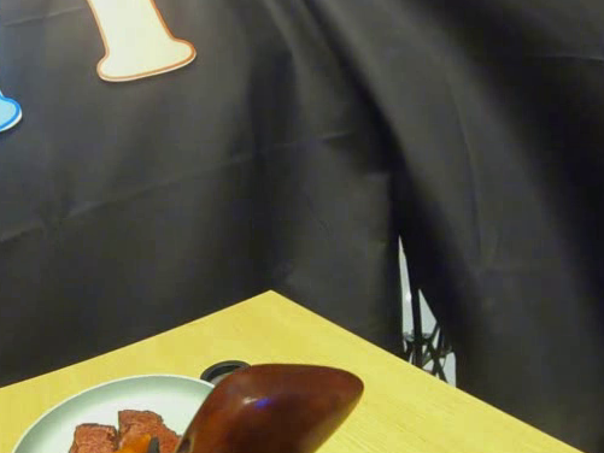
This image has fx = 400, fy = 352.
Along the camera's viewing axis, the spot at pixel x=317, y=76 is 65.3 centimeters out.
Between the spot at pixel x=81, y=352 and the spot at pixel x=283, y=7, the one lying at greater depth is the spot at pixel x=283, y=7.
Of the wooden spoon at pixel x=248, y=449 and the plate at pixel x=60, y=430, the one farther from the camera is the plate.
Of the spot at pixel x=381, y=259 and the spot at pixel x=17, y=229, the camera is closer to the spot at pixel x=17, y=229.
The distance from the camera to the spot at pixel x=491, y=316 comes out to 57.2 centimeters.
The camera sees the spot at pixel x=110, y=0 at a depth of 48.8 centimeters.
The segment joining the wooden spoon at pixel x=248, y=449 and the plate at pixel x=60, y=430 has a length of 31.0 centimeters.
